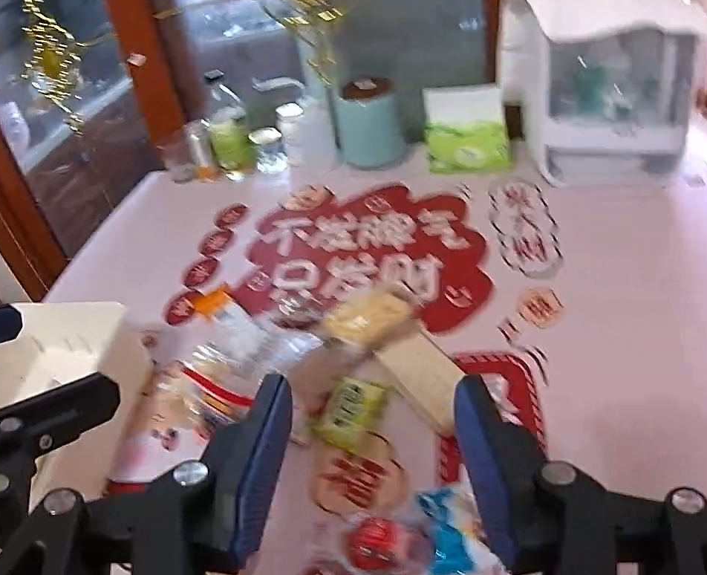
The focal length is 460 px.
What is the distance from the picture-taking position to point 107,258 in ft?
2.257

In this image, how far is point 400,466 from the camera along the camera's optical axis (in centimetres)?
36.8

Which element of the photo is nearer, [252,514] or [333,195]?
[252,514]

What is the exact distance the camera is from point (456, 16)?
2.130 feet

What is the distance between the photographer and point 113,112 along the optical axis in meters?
0.866

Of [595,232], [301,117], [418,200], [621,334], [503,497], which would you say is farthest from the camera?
[301,117]

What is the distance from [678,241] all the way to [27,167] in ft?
5.489

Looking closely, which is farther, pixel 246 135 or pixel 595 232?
pixel 246 135

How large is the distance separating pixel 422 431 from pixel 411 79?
1.996ft

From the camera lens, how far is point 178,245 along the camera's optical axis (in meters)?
0.675

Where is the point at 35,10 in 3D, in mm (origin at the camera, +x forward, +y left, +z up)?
(687, 726, 604)

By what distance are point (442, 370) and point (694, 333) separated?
11.34 inches

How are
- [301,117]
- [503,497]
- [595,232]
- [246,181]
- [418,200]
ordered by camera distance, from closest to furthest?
1. [503,497]
2. [595,232]
3. [418,200]
4. [301,117]
5. [246,181]

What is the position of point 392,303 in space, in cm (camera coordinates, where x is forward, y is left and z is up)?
(47.2, -4.0, -1.7)

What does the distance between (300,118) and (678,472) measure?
0.711m

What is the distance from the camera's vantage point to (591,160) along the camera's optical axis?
58.2 centimetres

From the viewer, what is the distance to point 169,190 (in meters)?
0.821

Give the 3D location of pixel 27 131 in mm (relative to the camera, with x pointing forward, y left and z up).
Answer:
(1155, 1088, 500)

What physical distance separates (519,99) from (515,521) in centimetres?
72.3

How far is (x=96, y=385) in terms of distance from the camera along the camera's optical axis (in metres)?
0.136

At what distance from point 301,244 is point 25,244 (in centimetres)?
112.3

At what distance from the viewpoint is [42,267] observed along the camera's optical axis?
124.7 centimetres
